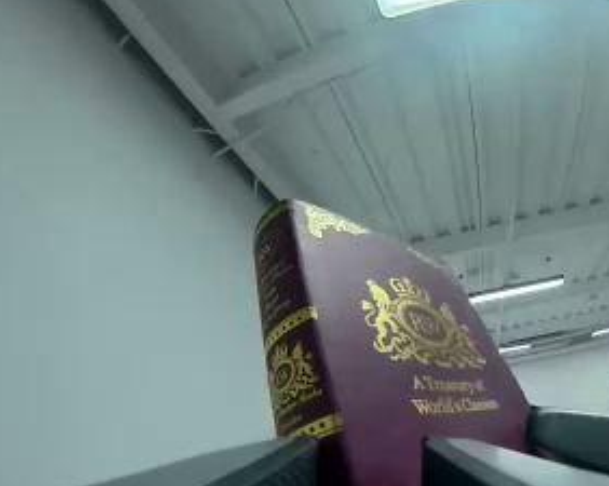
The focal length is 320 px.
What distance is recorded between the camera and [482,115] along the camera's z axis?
168.1cm

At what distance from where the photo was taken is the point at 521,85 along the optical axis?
4.850ft

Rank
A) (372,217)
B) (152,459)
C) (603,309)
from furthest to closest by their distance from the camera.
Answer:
(603,309), (372,217), (152,459)

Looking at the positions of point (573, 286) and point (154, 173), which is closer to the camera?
point (154, 173)

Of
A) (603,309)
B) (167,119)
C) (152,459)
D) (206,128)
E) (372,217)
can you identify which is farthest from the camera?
(603,309)

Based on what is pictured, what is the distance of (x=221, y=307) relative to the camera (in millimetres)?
1563

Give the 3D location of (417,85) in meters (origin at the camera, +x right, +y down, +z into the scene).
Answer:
(0.568, -0.851, 1.592)

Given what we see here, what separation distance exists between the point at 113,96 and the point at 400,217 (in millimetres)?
2023

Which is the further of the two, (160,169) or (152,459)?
(160,169)

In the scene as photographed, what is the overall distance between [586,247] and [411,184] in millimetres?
2249

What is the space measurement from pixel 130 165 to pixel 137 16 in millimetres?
619

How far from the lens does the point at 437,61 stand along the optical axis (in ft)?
4.802

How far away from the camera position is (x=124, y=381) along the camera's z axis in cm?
101.6

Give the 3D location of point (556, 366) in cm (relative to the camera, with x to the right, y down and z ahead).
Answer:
(406.8, 196.6, 408.1)

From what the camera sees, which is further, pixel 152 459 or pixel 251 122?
pixel 251 122

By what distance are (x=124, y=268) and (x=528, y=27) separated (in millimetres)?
2029

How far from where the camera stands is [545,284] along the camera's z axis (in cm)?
267.9

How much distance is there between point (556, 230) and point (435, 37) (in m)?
1.935

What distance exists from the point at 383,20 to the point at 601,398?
19.480ft

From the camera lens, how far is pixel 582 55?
1.241 metres

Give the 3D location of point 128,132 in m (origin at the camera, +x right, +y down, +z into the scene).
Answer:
(-0.733, -0.461, 1.305)

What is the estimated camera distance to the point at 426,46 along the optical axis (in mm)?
1286

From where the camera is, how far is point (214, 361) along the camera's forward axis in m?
1.417
